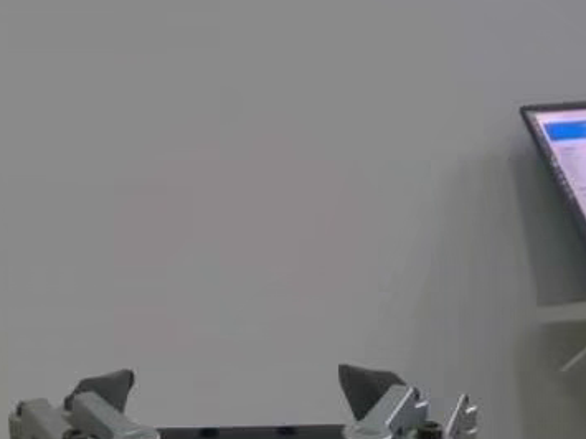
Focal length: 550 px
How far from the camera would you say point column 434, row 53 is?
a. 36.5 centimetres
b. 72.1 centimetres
b
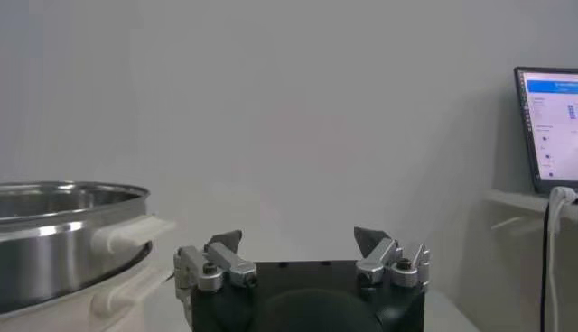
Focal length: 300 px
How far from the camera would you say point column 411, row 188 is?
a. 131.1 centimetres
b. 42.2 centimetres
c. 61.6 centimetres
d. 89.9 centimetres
c
